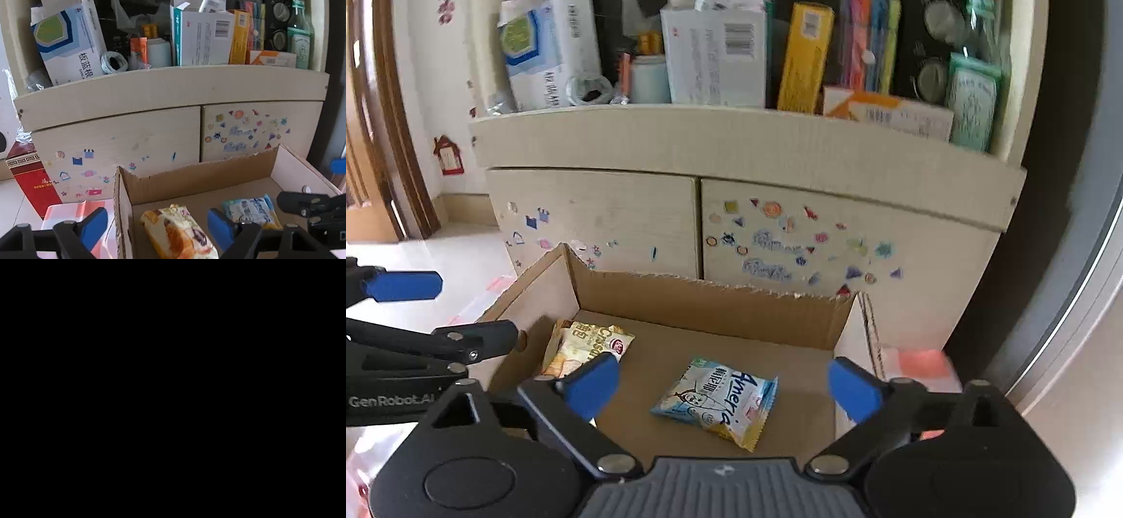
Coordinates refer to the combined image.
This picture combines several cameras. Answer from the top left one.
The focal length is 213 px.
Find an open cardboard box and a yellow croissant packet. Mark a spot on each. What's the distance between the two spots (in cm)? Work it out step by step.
Open cardboard box: at (189, 174), depth ~ 33.2 cm
Yellow croissant packet: at (179, 236), depth ~ 22.1 cm
Gap across the image ~ 6.8 cm
Depth gap = 33.2 - 22.1 = 11.1 cm
Total distance = sqrt(gap across the image**2 + depth gap**2) = sqrt(6.8**2 + 11.1**2) = 13.0 cm
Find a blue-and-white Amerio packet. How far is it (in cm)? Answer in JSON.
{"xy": [250, 208], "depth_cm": 28.1}
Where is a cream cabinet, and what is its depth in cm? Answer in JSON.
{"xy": [169, 107], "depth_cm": 29.2}
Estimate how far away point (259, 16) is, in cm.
28.4
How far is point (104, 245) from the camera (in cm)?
28.8
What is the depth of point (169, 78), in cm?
26.9
